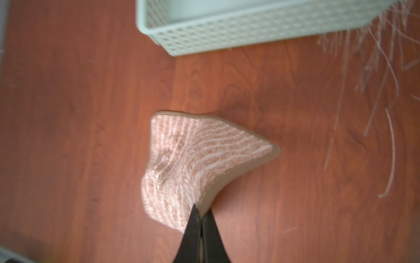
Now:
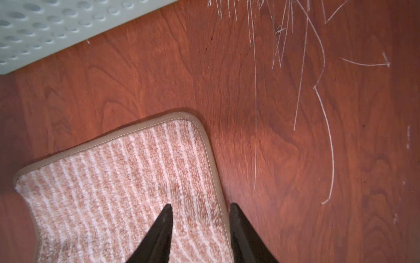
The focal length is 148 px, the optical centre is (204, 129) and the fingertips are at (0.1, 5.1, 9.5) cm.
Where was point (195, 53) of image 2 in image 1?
[301, 69]
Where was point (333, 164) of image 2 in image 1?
[393, 168]
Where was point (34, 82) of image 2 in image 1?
[187, 64]
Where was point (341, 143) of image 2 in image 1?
[402, 154]
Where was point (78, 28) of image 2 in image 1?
[227, 42]
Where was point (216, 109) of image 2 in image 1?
[308, 107]
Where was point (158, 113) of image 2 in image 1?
[264, 101]
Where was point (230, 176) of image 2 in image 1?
[307, 156]
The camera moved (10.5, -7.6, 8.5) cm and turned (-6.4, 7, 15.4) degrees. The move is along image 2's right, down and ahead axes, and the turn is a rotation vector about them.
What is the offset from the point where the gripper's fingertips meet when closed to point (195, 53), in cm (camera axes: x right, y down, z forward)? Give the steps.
Match in image 1: (301, 69)
Lens distortion: small
Corrected for the turn = (301, 69) rotated by (6.4, -7, -15.4) degrees = (261, 32)
Shift in x = 261 - 195 = 66 px
Pixels from centre = 261 - 204 = 57 px
Depth = (focal length * move right - pixels from centre * move ahead) / shift = (148 * 10.5 - 57 * 8.5) / 66 = (1554 - 484.5) / 66 = 1069.5 / 66 = 16.2 cm
Right of the camera ≈ -0.9 cm
Down from the camera ≈ -7.8 cm
Offset = (right, down, depth) - fingertips = (-0.9, -7.8, 16.2) - (0.1, 5.1, 9.5) = (-1.0, -12.9, 6.7) cm
Between the fingers? no
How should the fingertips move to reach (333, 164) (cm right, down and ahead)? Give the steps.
Match in image 1: (393, 168)
Lens distortion: small
Corrected for the turn = (393, 168) rotated by (6.4, -7, -15.4) degrees = (352, 105)
Shift in y = 105 - 164 = -59 px
Pixels from centre = 105 - 129 = -24 px
Depth = (focal length * move down - pixels from centre * move ahead) / shift = (148 * (-7.6) - (-24) * 8.5) / (-59) = (-1124.8 - (-204)) / (-59) = -920.8 / (-59) = 15.6 cm
Right of the camera ≈ 13.8 cm
Down from the camera ≈ 3.4 cm
Offset = (right, down, depth) - fingertips = (13.8, 3.4, 15.6) - (0.1, 5.1, 9.5) = (13.7, -1.7, 6.1) cm
Between the fingers? no
